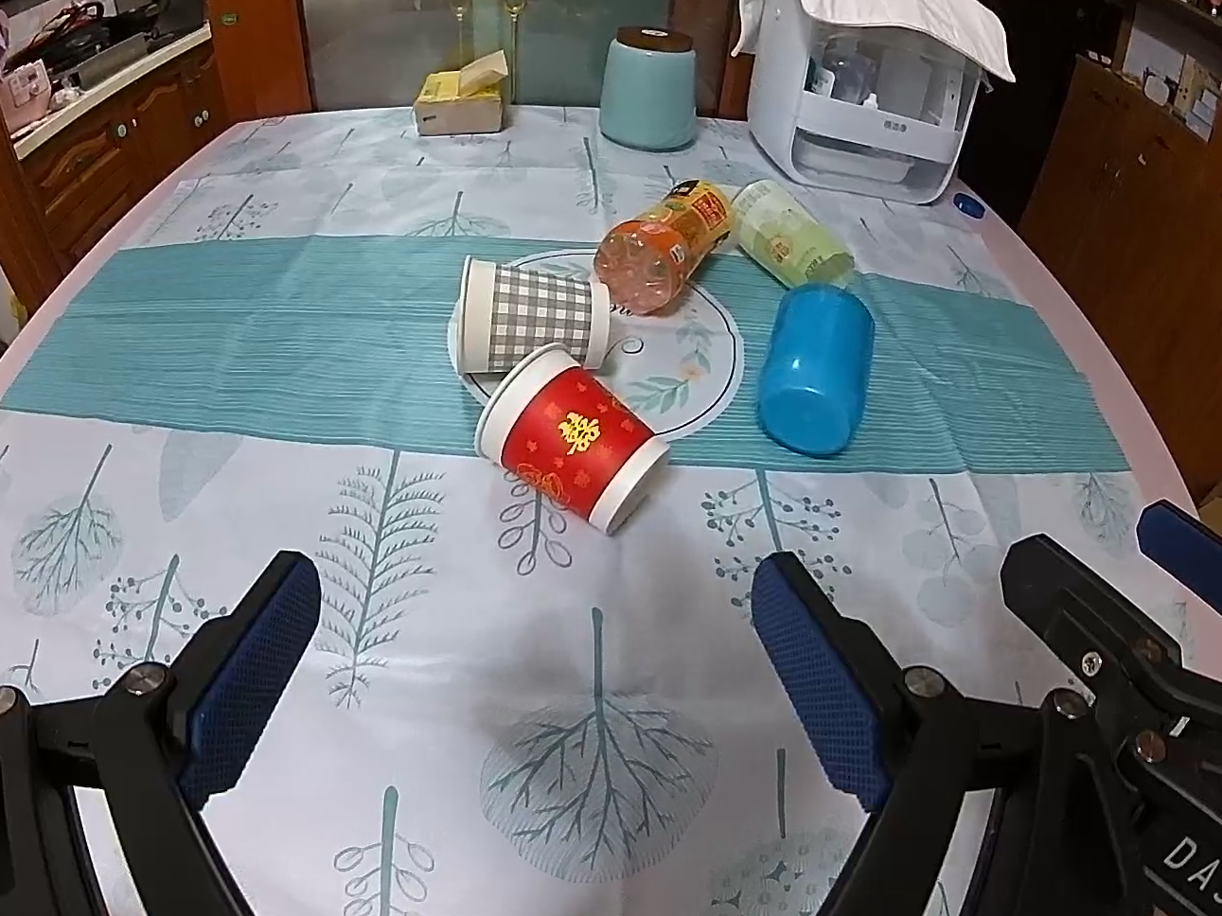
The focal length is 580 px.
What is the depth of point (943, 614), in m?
0.247
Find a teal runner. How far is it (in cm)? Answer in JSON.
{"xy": [249, 337], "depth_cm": 38.9}
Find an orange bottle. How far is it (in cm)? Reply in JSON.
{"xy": [664, 245], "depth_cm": 37.1}
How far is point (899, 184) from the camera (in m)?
0.577
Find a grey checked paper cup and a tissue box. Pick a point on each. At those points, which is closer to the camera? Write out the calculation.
Grey checked paper cup: at (531, 317), depth: about 32.2 cm
Tissue box: at (459, 101), depth: about 61.1 cm
Depths: 32.2 < 61.1
Answer: grey checked paper cup
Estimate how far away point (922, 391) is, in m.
0.362
